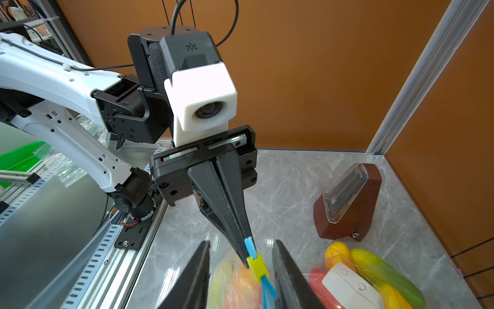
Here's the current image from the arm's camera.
The gap from the gripper tips to the yellow mango near [337, 253] is around 36.6 cm.
